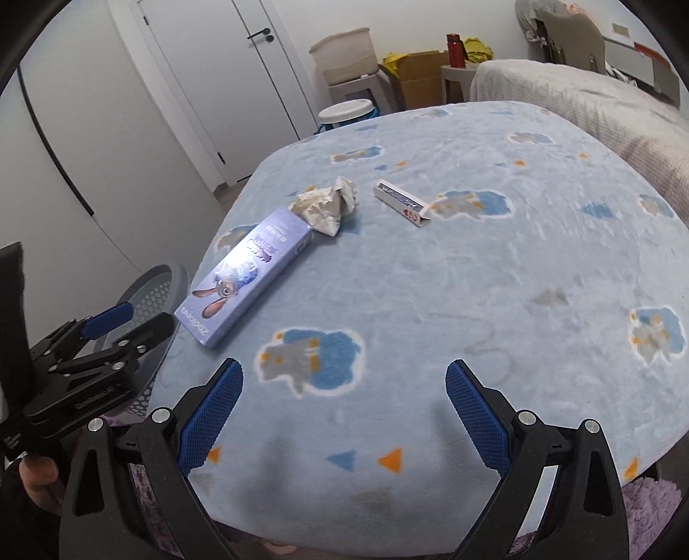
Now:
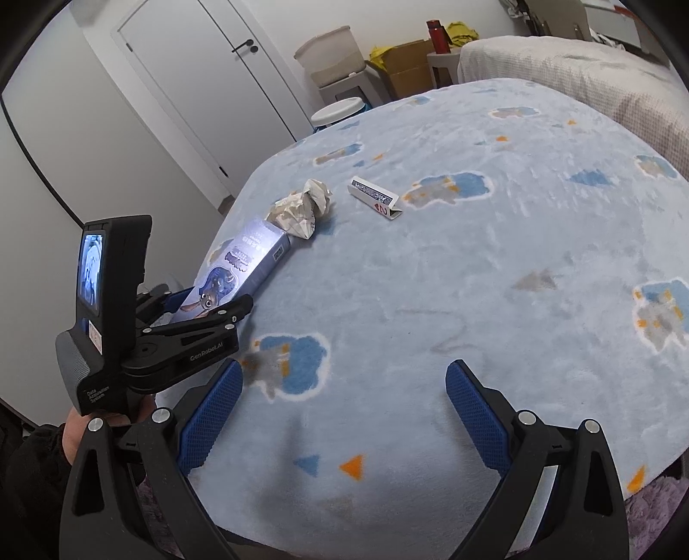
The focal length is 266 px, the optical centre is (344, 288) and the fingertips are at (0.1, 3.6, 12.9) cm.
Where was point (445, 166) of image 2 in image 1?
[467, 182]
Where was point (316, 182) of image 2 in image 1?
[346, 181]
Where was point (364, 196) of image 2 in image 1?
[391, 200]
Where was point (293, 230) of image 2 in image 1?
[319, 226]
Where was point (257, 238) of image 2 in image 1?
[282, 229]
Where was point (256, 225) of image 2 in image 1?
[282, 216]
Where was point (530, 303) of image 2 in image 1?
[546, 316]
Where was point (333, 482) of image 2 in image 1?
[370, 476]
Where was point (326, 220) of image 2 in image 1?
[349, 219]
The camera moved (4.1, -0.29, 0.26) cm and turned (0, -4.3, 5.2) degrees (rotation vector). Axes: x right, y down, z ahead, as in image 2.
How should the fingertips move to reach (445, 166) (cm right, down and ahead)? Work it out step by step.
In image 1: (467, 182)
Lens distortion: too large to triangulate
Depth ≈ 25.1 cm
Right of the camera ≈ 10.9 cm
Down from the camera ≈ -13.3 cm
From the fingertips = (right, down, depth) − fingertips = (10.9, -13.3, 25.1) − (0.1, 3.6, 12.9) = (10.8, -16.9, 12.2) cm
Between the fingers? no
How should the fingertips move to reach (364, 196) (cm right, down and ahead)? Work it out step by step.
In image 1: (391, 200)
Lens distortion: small
Corrected for the turn = (391, 200) rotated by (0, 4.3, -5.2) degrees = (404, 194)
Disparity in x = 404 − 364 = 40 px
Pixels from centre = 404 − 344 = 60 px
Depth = (focal length × move right − pixels from centre × move ahead) ÷ disparity = (266 × 4.1 − 60 × 0.26) ÷ 40 = (1090.6 − 15.6) ÷ 40 = 1075 ÷ 40 = 26.9 cm
Right of the camera ≈ 2.0 cm
Down from the camera ≈ -9.7 cm
From the fingertips = (right, down, depth) − fingertips = (2.0, -9.7, 26.9) − (0.1, 3.6, 12.9) = (1.9, -13.3, 14.0) cm
Between the fingers? no
